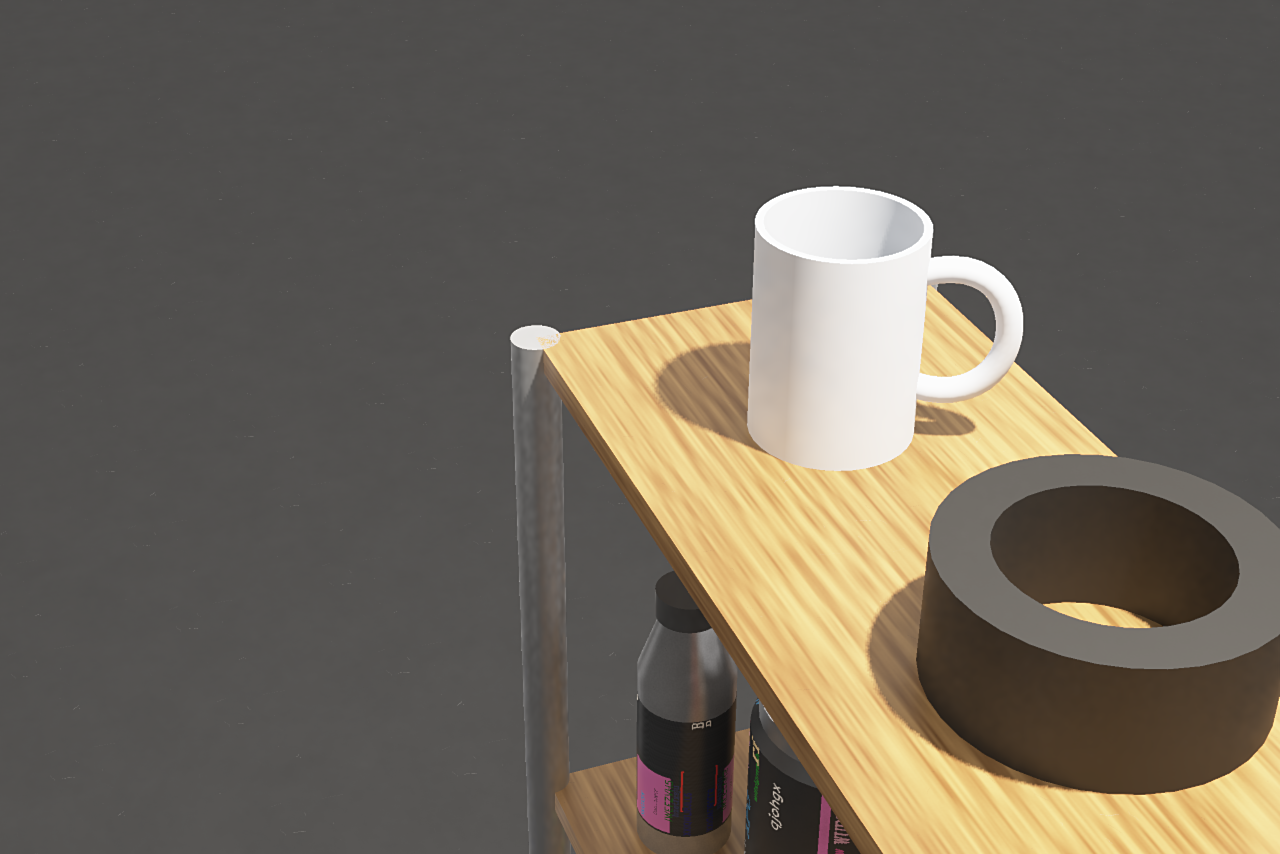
<question>What's the extra depth of the bottle near x=684, y=729 beyond the mug near x=854, y=327?</question>
<answer>6 inches.</answer>
<question>What's the extra depth of point x=491, y=817 beyond point x=1204, y=698?</question>
<answer>43 inches.</answer>
<question>What's the extra depth of point x=850, y=9 beyond point x=1077, y=644?</question>
<answer>112 inches.</answer>
<question>What's the extra depth of point x=276, y=337 beyond point x=1030, y=410?</question>
<answer>63 inches.</answer>
